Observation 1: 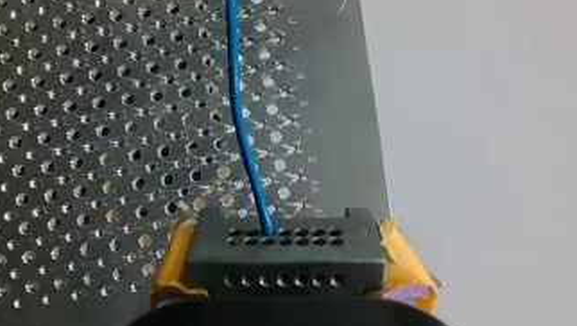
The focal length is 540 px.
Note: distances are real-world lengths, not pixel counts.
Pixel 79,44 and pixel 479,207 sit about 31.3 centimeters from each other.
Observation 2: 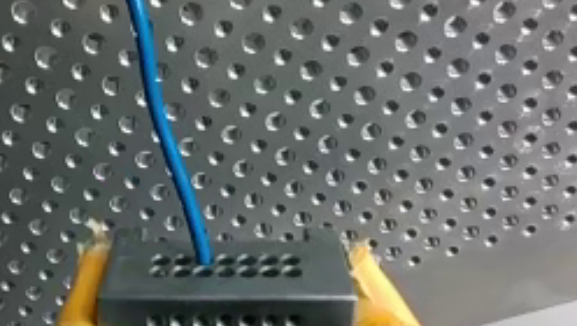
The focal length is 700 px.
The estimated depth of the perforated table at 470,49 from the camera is 30.6 centimeters.
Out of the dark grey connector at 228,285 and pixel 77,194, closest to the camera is the dark grey connector at 228,285.
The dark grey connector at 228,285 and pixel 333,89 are 20.1 centimeters apart.
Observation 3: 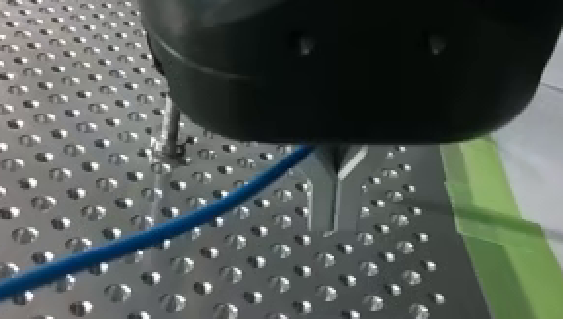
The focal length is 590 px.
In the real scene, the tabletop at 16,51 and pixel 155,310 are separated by 19.8 centimeters, point to point.
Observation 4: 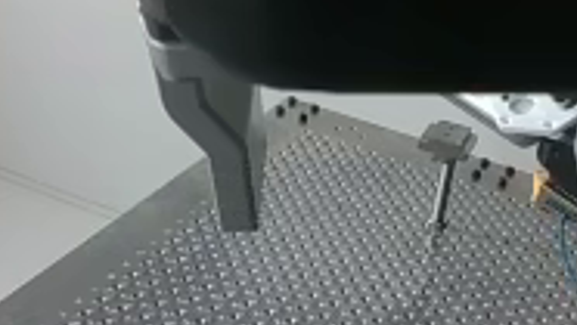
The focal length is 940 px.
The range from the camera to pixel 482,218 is 92.7 centimeters.
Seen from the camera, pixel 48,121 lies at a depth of 202.5 centimeters.
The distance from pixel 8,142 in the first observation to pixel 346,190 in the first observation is 23.8 centimeters.
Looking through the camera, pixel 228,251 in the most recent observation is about 84.2 centimeters away.
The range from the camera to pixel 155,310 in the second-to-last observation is 21.4 centimeters.
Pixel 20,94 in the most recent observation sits 202.5 centimeters from the camera.
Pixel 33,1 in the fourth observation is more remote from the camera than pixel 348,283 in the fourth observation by 108.3 centimeters.
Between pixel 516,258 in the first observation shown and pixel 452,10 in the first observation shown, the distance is 19.1 centimeters.
